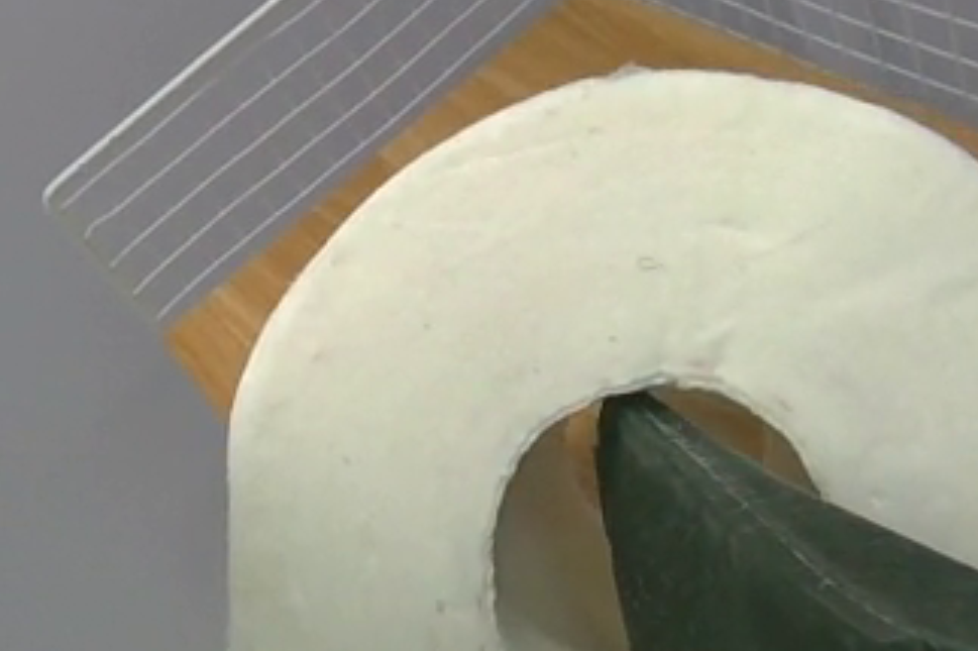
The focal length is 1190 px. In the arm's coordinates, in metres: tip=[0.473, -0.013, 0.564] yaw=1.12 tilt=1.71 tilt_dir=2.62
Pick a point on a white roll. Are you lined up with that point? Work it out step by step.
White roll: pixel (782, 246)
Where the gripper would land if lowered straight down: (286, 424)
Error right in the picture ≈ 0.062 m
Error up in the picture ≈ -0.003 m
Picture right, in the arm's axes = (cos(yaw), sin(yaw)) = (cos(1.12), sin(1.12)) = (0.436, 0.900)
Picture up, in the arm's axes = (-sin(yaw), cos(yaw)) = (-0.900, 0.436)
Move = error right · picture right + error up · picture up = 0.062 · (0.436, 0.900) + (-0.003) · (-0.900, 0.436) = (0.030, 0.054) m
Goal = tip + move = (0.473, -0.013) + (0.030, 0.054) = (0.503, 0.041) m
Length of the move = √(0.030² + 0.054²) = 0.062 m
Lined up (within 0.02 m)? 0.062 ≥ 0.02, so no
